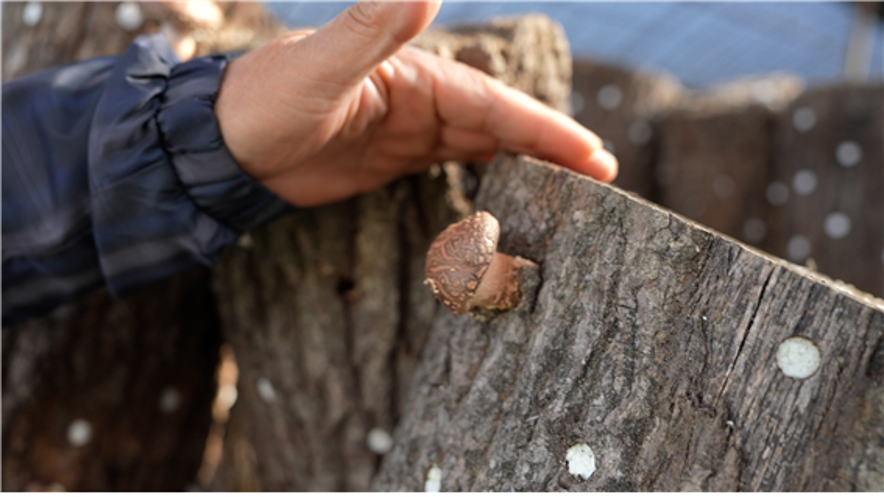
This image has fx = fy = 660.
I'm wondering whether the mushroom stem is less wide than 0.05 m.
yes
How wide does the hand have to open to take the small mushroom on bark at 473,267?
about 0.037 m
